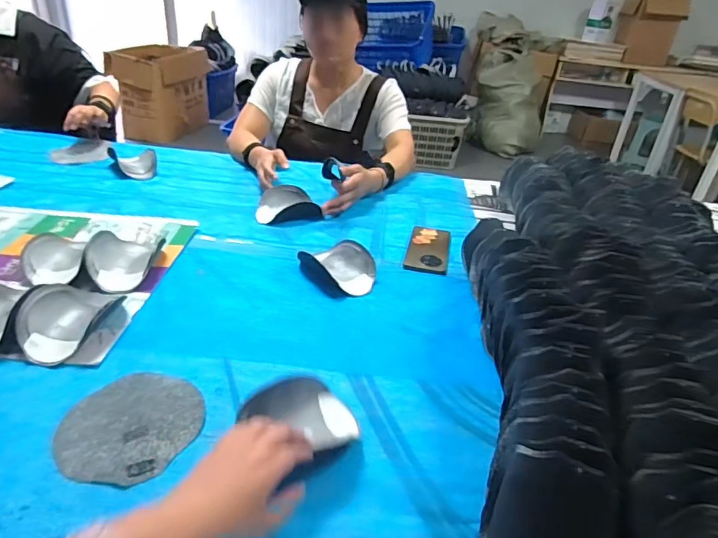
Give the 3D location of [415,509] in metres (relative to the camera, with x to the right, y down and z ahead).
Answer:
(0.056, 0.237, 0.482)

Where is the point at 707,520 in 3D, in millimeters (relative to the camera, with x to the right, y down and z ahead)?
(264, 191, 373)

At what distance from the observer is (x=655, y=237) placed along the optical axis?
0.76 m

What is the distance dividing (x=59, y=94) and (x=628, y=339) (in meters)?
1.58

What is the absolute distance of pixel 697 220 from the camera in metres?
0.82

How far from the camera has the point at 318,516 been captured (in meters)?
0.46

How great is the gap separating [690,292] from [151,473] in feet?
2.17

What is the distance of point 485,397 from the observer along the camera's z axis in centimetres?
61.3

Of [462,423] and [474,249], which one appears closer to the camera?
[462,423]

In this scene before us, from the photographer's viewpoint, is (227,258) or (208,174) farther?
(208,174)

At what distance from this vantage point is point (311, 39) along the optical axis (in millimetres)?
1254

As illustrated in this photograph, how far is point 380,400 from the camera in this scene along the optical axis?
1.965ft

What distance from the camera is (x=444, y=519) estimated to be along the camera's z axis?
477 mm

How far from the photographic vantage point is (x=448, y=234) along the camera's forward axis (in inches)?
38.39

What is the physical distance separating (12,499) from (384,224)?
0.74 meters

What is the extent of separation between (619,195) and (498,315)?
421 mm

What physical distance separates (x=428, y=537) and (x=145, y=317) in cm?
47.2

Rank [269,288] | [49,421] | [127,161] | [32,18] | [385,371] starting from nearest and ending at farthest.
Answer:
[49,421], [385,371], [269,288], [127,161], [32,18]

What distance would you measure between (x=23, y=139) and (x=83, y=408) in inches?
41.55

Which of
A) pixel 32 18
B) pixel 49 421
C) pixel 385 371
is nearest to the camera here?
pixel 49 421

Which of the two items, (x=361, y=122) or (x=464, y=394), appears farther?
(x=361, y=122)

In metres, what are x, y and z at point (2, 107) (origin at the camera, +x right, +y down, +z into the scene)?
(-1.041, -0.471, 1.406)

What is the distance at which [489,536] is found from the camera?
0.44 metres
